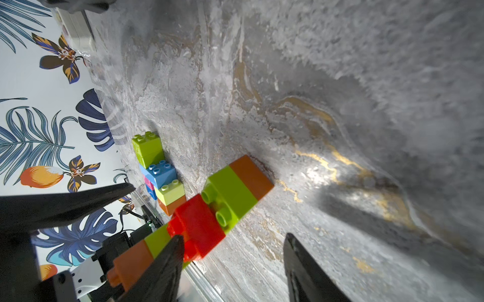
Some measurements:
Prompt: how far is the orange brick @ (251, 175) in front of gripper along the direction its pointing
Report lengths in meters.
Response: 0.036 meters

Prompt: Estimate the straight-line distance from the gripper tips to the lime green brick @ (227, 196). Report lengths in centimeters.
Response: 2.5 centimeters

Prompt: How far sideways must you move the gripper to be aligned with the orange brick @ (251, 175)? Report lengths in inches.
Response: Right: 0.4 inches

